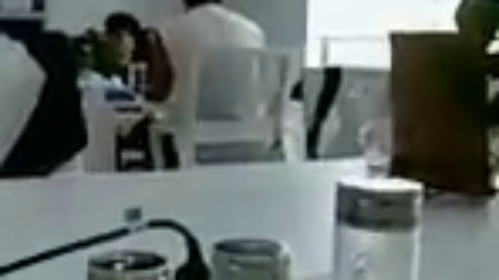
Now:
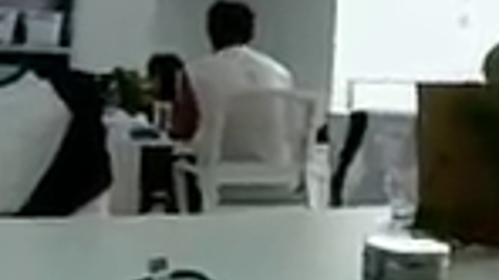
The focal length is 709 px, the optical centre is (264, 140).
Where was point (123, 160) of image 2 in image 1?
[98, 121]
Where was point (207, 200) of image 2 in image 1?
[183, 158]
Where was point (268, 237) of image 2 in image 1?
[243, 189]
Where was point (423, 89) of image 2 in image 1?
[396, 39]
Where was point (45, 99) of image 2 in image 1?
[19, 61]
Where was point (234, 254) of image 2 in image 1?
[209, 204]
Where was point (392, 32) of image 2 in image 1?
out of view
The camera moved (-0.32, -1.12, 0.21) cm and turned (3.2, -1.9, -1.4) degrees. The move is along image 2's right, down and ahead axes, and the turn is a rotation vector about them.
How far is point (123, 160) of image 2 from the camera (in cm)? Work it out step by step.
Match in image 1: (98, 121)
Lens distortion: small
Corrected for the turn = (98, 121) rotated by (-3.2, 1.9, 1.4) degrees = (123, 157)
Parallax in y = 157 − 160 = -3 px, too small to triangulate
Estimated depth ≈ 299.7 cm
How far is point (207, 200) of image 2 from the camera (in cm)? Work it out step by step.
Match in image 1: (183, 158)
Lens distortion: small
Corrected for the turn = (183, 158) rotated by (-3.2, 1.9, 1.4) degrees = (206, 196)
Parallax in y = 196 − 200 = -4 px, too small to triangulate
Estimated depth ≈ 280.9 cm
